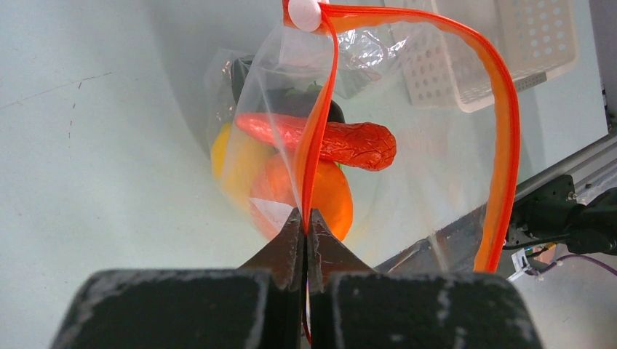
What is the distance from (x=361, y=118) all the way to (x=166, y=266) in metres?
0.27

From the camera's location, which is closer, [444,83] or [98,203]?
[98,203]

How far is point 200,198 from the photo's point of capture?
1.063ft

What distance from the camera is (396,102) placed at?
398 mm

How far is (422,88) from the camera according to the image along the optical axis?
1.238 ft

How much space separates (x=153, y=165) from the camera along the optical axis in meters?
0.31

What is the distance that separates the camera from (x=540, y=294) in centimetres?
52.0

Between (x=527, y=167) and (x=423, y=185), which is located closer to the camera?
(x=423, y=185)

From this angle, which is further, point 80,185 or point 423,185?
point 423,185

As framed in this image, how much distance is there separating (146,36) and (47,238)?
0.21 metres

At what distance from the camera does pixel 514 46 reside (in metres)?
0.44

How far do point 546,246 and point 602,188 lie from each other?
0.18 metres

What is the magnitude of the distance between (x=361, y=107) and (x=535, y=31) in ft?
0.87

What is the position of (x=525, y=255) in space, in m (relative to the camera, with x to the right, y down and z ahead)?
(0.347, 0.130, 0.500)

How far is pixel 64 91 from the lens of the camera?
27.6 cm

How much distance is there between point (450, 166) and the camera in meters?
0.44

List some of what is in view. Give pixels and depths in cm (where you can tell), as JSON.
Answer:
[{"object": "zip-top bag", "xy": [436, 145], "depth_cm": 42.6}, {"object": "zipper", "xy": [502, 109]}]

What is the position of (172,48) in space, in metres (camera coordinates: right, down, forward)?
(-0.135, -0.124, 0.304)
